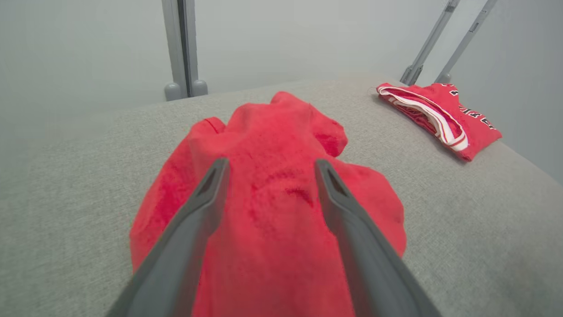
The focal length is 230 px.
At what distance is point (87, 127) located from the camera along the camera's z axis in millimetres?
248

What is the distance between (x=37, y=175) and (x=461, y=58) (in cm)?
130.8

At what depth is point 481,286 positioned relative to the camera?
0.662 ft

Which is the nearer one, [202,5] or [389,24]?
[202,5]

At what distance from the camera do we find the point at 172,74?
53.1cm

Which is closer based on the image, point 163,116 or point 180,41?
point 163,116

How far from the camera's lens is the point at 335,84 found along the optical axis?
17.79 inches

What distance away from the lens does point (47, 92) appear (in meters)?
0.423

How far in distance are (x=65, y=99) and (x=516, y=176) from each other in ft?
2.812

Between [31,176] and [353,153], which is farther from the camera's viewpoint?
[353,153]

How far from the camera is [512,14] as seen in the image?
2.375 feet

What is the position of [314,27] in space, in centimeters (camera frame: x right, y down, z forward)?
(9.7, -38.1, 63.3)

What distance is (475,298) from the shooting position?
19.3cm

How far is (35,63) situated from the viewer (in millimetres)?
382

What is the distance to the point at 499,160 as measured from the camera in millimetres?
365

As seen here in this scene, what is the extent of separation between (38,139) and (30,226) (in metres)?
0.121

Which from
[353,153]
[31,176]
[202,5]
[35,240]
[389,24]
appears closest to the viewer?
[35,240]

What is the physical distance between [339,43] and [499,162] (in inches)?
21.81

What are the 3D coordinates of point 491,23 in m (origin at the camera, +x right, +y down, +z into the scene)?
(0.794, -0.512, 0.791)

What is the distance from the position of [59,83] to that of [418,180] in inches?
26.07

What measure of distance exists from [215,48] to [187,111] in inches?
12.71

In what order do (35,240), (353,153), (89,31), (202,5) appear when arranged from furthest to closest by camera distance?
(202,5) > (89,31) > (353,153) > (35,240)

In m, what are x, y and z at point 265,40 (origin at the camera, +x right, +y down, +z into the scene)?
(-0.044, -0.318, 0.589)
